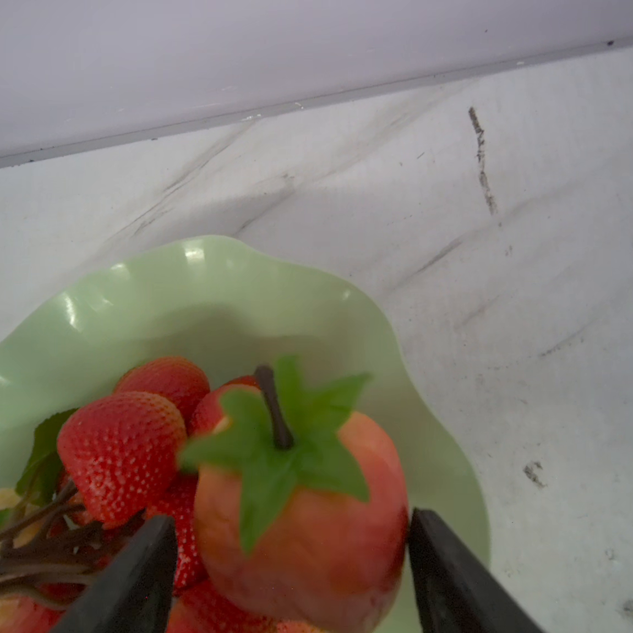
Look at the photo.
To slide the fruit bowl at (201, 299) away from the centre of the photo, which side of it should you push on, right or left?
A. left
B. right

B.

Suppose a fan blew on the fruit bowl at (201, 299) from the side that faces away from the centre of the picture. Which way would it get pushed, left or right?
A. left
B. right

B.

